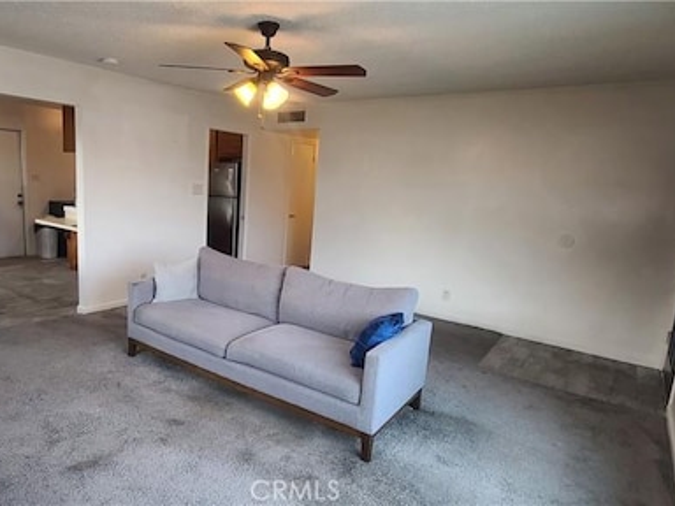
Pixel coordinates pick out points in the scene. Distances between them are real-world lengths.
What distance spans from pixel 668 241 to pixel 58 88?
5.41 meters

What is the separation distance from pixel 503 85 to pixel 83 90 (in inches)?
153

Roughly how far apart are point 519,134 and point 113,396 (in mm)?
4272

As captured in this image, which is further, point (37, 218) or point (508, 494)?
point (37, 218)

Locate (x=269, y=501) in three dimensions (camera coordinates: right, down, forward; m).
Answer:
(-0.32, 1.12, 2.07)

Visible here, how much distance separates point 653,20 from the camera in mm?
2846

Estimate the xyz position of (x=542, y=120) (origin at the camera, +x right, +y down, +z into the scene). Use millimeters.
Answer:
(1864, -1243, 4701)

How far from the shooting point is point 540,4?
8.47 feet

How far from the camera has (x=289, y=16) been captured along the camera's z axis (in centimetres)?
272

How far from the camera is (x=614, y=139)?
4437 mm

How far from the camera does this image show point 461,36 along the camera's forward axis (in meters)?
3.10

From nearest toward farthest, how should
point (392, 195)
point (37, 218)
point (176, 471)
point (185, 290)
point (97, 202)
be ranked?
1. point (176, 471)
2. point (185, 290)
3. point (97, 202)
4. point (392, 195)
5. point (37, 218)

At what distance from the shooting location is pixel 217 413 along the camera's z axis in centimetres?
273

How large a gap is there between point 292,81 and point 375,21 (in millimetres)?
604

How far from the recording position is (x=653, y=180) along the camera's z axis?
434 centimetres

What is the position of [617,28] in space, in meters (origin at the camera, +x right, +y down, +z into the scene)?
(1.59, -1.30, 2.98)

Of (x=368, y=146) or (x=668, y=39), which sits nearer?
(x=668, y=39)

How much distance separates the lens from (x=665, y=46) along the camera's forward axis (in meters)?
3.33

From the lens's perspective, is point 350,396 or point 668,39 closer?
point 350,396

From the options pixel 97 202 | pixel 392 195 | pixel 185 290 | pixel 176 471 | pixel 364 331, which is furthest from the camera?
pixel 392 195

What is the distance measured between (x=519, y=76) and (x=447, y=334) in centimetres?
240

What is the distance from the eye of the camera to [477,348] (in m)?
4.44

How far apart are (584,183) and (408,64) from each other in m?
2.00
